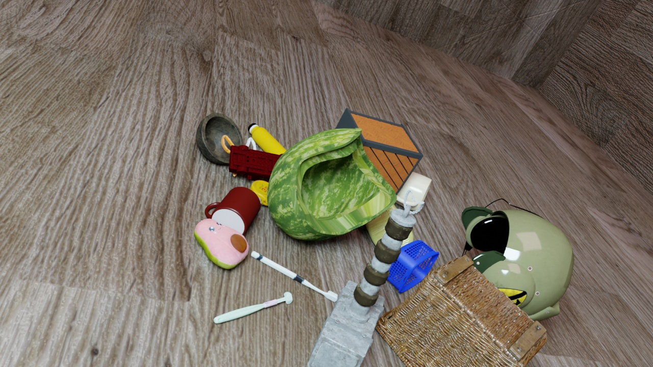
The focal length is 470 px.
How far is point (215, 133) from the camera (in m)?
1.06
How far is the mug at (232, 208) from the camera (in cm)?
92.7
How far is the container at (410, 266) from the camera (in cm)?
100.8
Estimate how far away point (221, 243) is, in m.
0.83
